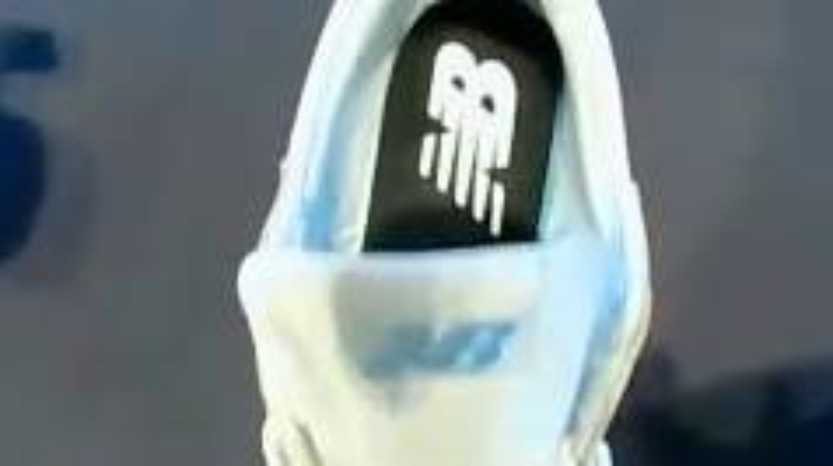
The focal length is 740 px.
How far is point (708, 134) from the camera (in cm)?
26.8
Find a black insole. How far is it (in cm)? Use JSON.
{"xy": [467, 117], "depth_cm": 22.9}
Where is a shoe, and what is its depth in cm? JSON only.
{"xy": [446, 278], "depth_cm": 16.2}
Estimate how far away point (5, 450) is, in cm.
28.3
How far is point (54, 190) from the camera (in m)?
0.297
